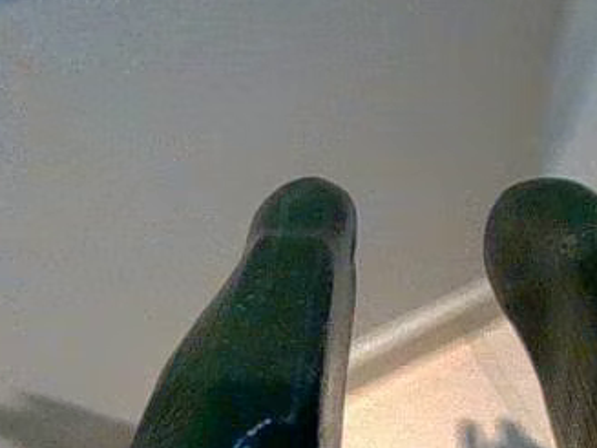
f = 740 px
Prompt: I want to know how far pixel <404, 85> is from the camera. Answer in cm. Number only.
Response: 44.5

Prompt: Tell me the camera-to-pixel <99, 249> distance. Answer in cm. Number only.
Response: 44.6

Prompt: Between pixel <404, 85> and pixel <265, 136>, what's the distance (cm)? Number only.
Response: 9.2

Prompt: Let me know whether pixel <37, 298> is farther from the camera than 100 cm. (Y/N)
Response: N

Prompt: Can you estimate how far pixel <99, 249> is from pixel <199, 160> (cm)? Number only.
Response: 8.2

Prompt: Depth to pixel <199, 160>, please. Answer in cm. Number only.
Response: 41.9

